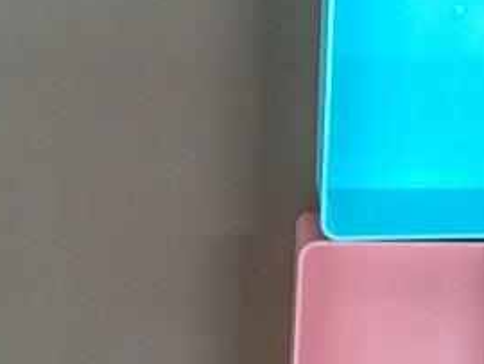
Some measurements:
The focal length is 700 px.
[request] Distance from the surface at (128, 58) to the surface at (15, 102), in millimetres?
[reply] My estimate is 105 millimetres.
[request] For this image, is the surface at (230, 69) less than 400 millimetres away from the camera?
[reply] No
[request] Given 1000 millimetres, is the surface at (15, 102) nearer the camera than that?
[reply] Yes
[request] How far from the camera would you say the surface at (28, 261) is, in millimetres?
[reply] Its depth is about 624 millimetres.
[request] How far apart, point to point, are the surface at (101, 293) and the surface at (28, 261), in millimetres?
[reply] Around 73 millimetres.
